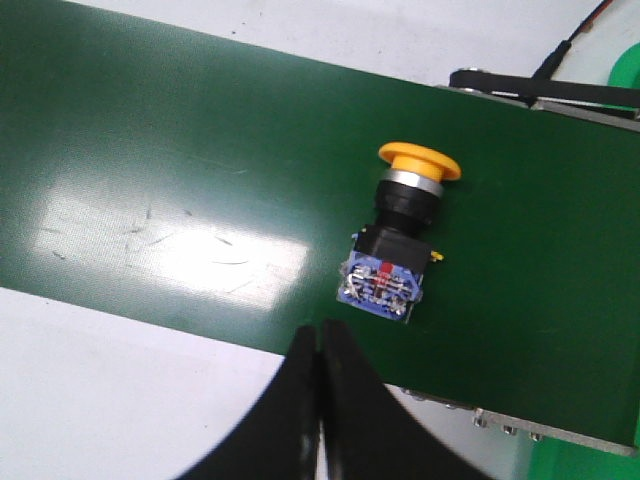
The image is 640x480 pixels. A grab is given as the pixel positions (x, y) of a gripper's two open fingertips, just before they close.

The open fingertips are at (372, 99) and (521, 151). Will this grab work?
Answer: No

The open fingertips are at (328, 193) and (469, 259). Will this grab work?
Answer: Yes

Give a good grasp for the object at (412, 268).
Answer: [[341, 213], [448, 250]]

